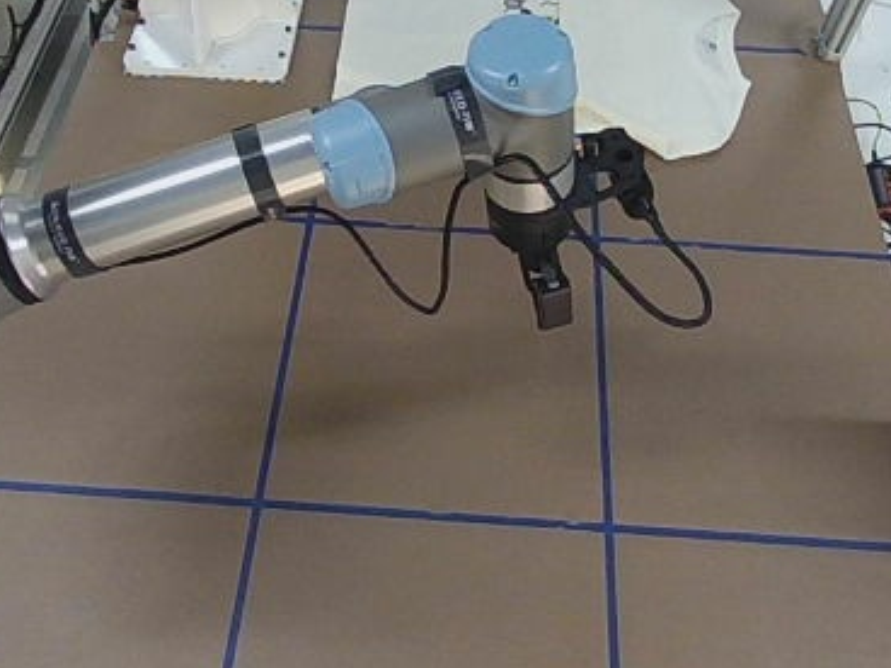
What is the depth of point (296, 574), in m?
0.977
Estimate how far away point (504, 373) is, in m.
1.116
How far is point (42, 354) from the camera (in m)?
1.127
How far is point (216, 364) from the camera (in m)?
1.122
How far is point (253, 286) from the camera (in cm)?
118.8
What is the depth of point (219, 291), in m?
1.182
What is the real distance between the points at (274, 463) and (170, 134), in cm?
56.2
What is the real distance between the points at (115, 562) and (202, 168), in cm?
50.6
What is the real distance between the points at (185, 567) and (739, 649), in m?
0.597
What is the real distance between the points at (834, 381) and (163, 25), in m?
1.130
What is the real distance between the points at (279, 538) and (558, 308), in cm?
44.7
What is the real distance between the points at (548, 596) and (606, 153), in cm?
50.1
